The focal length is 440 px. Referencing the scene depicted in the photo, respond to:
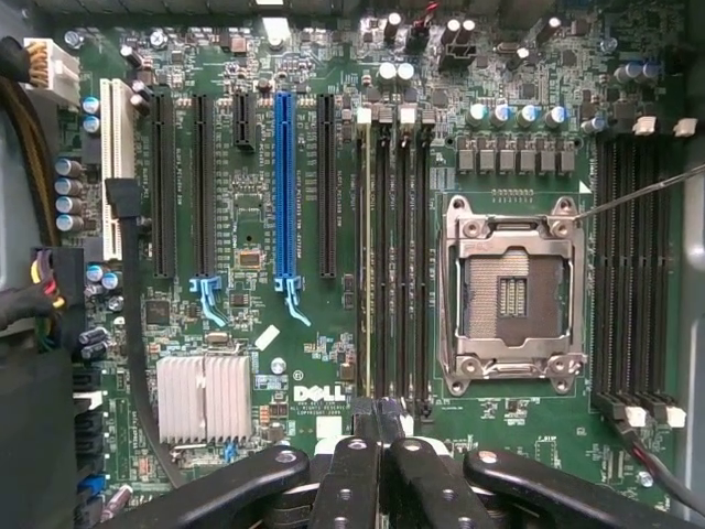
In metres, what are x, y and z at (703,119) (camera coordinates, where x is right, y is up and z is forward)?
(0.178, 0.076, 0.217)

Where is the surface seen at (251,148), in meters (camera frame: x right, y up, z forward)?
(-0.049, 0.060, 0.215)

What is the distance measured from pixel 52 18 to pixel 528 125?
0.798 feet

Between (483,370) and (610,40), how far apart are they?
0.182m

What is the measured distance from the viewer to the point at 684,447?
22.6cm

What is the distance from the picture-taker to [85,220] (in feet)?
0.714

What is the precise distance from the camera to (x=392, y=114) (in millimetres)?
219

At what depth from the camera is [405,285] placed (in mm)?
221

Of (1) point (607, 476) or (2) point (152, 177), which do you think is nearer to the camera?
(2) point (152, 177)

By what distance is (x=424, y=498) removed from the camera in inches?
3.24

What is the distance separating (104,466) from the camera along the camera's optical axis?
223mm

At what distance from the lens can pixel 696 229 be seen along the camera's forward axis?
22.3cm

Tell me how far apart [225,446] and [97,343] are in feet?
0.274

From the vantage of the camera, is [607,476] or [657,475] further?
[607,476]

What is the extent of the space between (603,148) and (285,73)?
0.542ft

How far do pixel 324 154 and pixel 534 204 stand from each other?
11.1 centimetres

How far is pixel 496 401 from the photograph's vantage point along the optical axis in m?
0.227

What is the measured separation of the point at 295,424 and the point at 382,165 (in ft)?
0.460

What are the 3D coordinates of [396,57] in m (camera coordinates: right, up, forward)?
(0.023, 0.108, 0.219)

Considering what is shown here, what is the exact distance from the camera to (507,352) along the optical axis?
22.0cm
